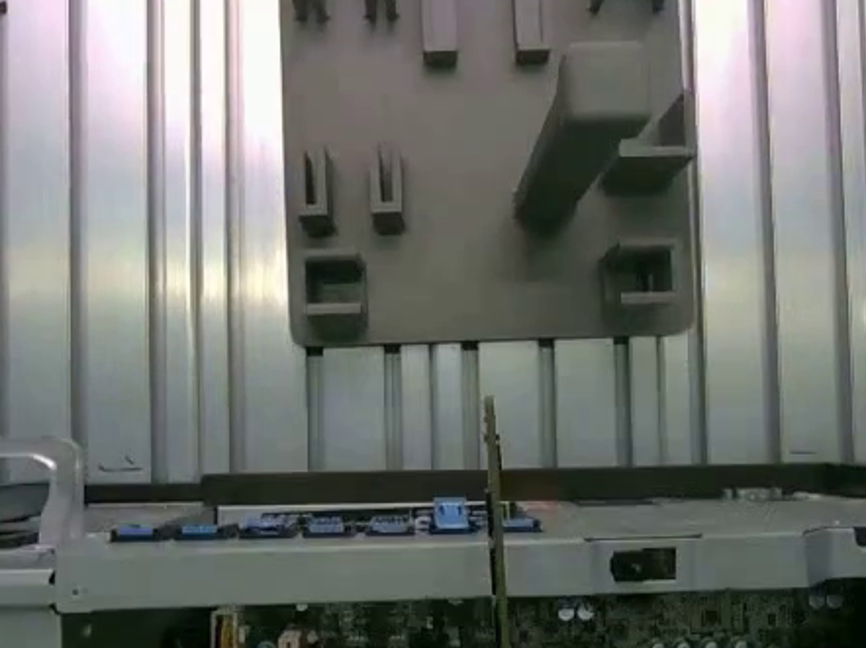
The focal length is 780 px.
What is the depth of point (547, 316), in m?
0.396
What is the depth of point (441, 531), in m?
0.248
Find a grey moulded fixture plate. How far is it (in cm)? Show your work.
Pixel: (488, 157)
Edge pixels: (285, 142), (691, 132)
Apparent size = sqrt((691 - 285)**2 + (142 - 132)**2) = 406 px
Actual size ~ 20.0 cm
Depth = focal length * actual size / apparent size = 780 * 20.0 / 406 = 38.4 cm
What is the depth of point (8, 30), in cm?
39.5
